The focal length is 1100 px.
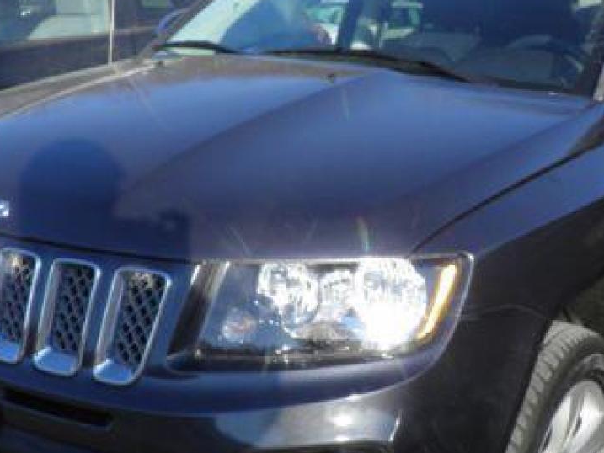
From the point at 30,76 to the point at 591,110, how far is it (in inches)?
135

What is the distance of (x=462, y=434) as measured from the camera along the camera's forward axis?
2.25m

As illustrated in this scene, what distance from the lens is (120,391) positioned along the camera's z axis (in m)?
2.22

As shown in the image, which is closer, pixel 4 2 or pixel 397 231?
pixel 397 231

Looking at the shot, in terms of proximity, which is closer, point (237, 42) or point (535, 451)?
point (535, 451)

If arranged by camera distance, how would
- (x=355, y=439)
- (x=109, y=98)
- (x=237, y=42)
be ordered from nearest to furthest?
(x=355, y=439) → (x=109, y=98) → (x=237, y=42)

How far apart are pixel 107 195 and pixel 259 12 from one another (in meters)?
1.71

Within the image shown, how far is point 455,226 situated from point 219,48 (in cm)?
173

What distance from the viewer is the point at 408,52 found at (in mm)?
3416

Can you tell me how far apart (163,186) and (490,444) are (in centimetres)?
89

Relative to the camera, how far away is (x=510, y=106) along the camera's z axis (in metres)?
2.88

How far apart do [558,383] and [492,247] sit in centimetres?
40

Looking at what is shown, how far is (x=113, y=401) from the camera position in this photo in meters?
2.22

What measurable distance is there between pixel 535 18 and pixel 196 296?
1.63m

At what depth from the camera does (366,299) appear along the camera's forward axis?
223 centimetres

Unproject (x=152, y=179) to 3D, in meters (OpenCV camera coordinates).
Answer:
(-0.33, -0.10, 2.43)

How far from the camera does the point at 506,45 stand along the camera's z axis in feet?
10.8

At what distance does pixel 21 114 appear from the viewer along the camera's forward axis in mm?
2966

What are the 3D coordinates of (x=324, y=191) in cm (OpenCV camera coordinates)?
(5, -7, 235)

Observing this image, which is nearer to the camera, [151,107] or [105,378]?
[105,378]

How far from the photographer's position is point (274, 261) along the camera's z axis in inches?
87.5

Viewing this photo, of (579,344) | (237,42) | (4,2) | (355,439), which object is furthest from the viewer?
(4,2)

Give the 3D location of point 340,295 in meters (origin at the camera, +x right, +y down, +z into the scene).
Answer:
(0.08, 0.14, 2.23)
